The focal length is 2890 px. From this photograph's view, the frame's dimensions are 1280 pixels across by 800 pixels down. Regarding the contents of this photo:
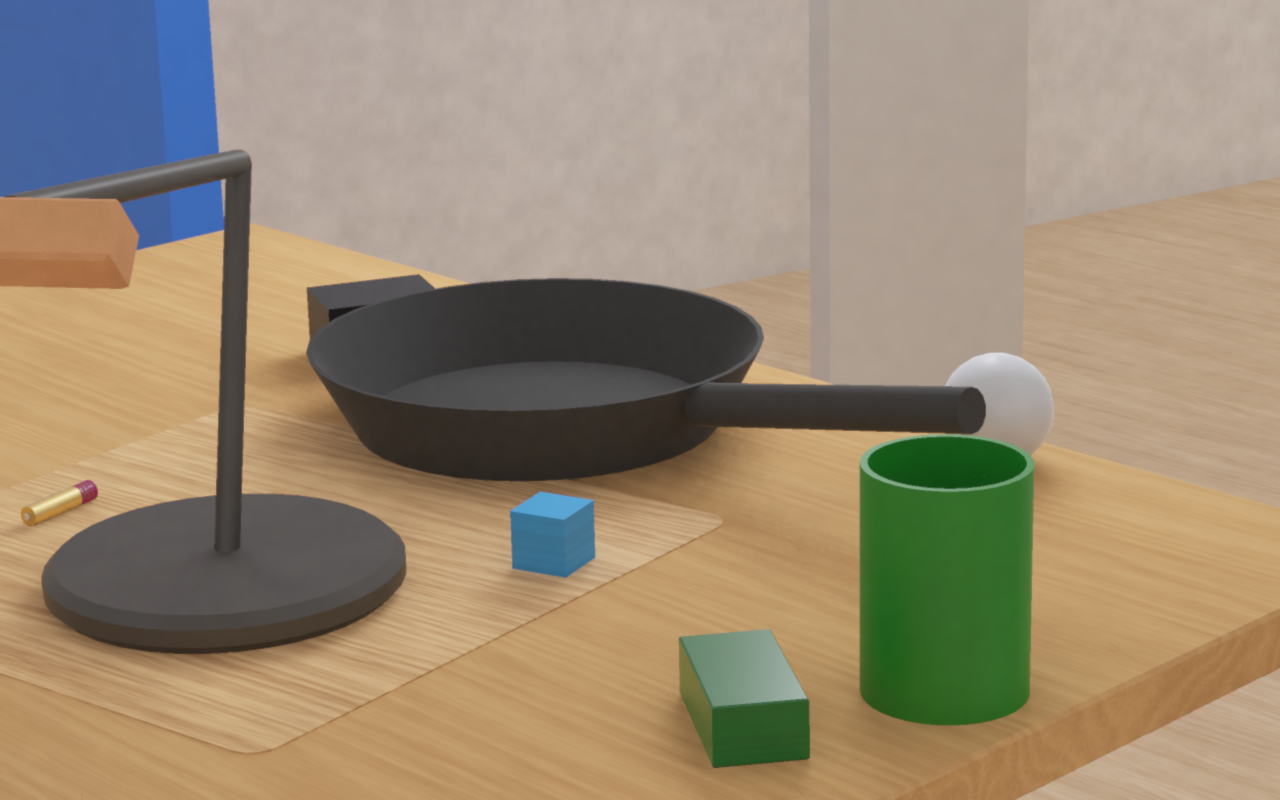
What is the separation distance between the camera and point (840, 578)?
1.31m

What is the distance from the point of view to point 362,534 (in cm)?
132.5

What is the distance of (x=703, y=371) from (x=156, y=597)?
40.9cm

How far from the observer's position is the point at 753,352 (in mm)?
1489

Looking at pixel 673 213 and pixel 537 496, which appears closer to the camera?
pixel 537 496

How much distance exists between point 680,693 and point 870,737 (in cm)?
8.7

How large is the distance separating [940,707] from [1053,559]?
0.633ft

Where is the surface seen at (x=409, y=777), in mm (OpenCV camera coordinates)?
(-89, 146, 1122)

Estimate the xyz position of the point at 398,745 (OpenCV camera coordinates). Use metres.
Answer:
(-0.096, 0.137, 1.150)

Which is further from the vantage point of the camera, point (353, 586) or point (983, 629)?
point (353, 586)

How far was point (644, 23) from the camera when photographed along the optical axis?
4673 millimetres

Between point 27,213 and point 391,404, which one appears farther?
point 391,404

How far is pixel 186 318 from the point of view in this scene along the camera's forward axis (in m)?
1.74

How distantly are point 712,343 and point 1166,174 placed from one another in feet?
12.86

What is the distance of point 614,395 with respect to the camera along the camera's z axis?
5.117 feet

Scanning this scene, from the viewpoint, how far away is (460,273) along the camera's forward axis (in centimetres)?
460.7

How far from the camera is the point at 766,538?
1.36 meters
